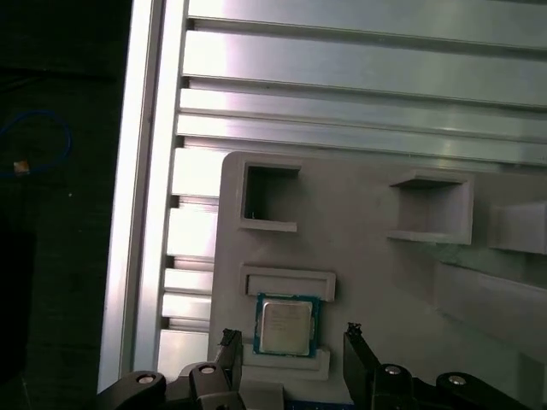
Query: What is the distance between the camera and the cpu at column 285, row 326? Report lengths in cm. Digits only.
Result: 20.0
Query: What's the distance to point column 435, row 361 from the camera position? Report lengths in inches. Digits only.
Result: 8.5
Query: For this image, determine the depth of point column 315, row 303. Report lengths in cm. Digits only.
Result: 20.4
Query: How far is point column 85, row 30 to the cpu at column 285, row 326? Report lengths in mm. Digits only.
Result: 1248
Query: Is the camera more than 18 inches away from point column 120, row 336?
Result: no
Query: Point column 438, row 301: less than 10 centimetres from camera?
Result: no
